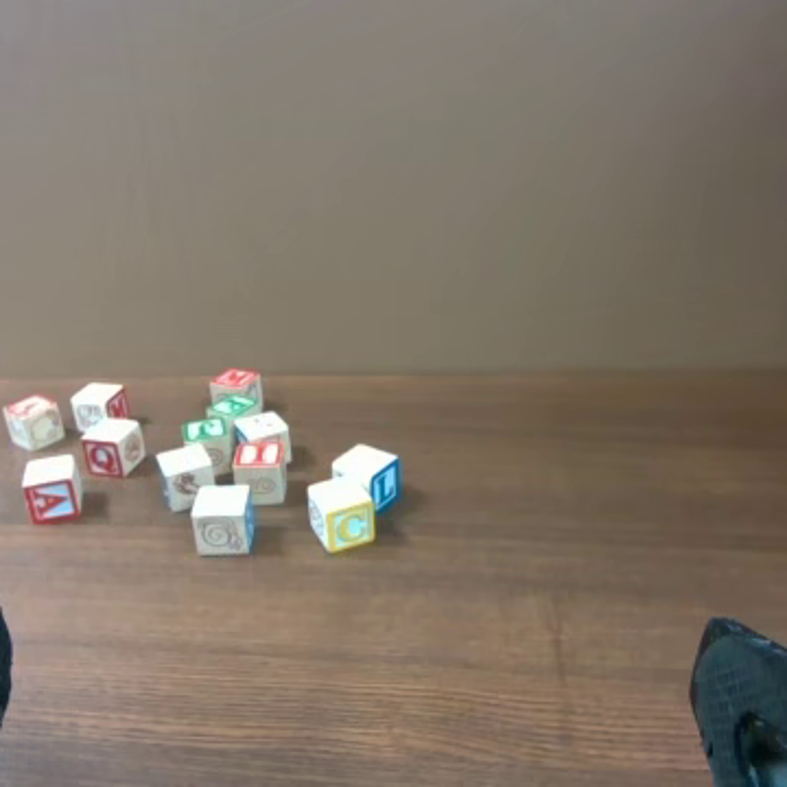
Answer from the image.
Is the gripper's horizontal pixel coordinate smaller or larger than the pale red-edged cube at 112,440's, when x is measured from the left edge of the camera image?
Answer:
Larger.
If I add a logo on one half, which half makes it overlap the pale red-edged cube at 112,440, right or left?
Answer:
Left.
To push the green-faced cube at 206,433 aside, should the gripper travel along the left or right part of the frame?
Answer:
Left.
